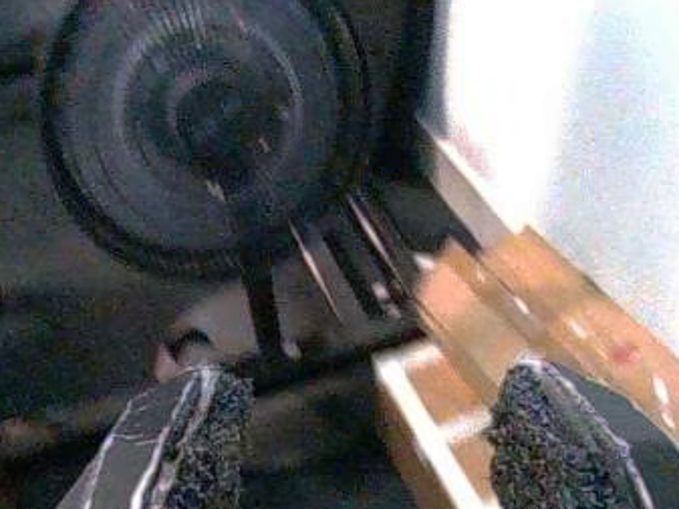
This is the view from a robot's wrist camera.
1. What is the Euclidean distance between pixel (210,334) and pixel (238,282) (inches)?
Somewhere around 3.4 inches.
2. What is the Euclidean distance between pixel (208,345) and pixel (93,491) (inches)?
Somewhere around 38.3 inches.
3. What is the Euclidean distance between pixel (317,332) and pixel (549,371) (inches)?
Somewhere around 32.7 inches.
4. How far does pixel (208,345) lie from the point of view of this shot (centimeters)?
Somewhere near 103.4 centimeters.
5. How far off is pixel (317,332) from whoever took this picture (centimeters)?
Roughly 92.9 centimeters from the viewpoint.
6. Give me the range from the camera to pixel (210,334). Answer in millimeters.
Looks like 1043 millimeters.
